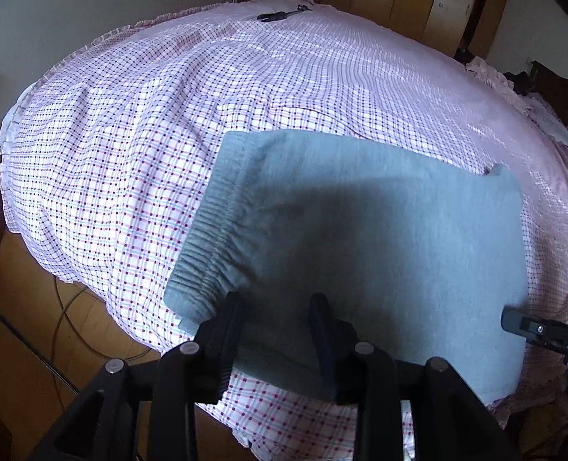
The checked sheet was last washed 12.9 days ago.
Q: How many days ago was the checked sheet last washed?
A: The checked sheet was last washed 12.9 days ago.
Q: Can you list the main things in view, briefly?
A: Folded garment, checked sheet, bed, black grippers, cable, wooden floor.
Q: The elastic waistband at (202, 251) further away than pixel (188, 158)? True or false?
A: False
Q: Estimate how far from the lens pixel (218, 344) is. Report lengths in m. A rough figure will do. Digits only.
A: 0.08
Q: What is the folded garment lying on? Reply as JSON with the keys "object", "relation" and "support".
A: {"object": "folded garment", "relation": "on", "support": "checked bedsheet"}
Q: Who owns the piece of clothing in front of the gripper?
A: Can't tell from the photo.
